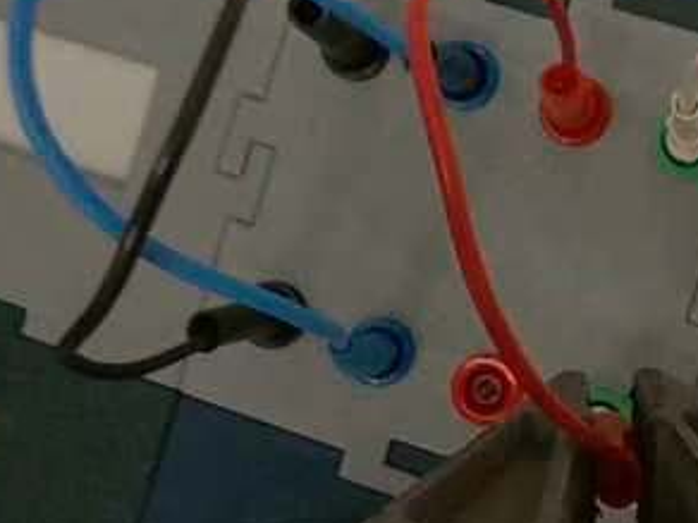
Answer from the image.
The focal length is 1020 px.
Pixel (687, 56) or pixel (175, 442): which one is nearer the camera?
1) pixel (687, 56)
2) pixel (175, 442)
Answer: 1
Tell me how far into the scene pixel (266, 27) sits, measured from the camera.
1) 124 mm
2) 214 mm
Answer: 2
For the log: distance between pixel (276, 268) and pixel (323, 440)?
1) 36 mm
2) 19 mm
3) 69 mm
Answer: 1
